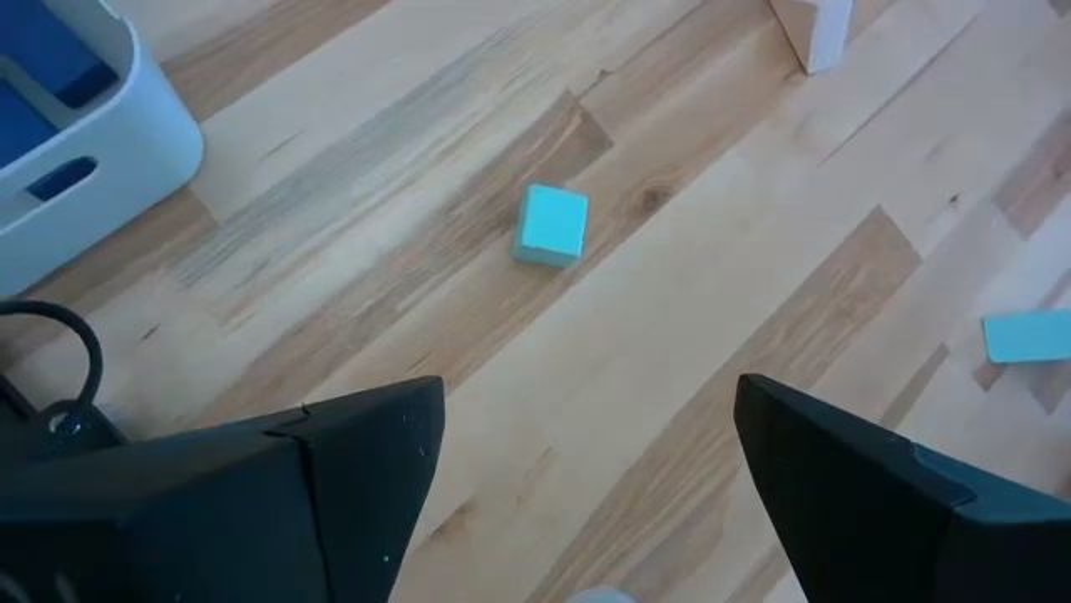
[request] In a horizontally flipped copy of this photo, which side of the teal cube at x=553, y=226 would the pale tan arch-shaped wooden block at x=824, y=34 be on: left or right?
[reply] left
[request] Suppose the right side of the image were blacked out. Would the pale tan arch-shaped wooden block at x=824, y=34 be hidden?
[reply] yes
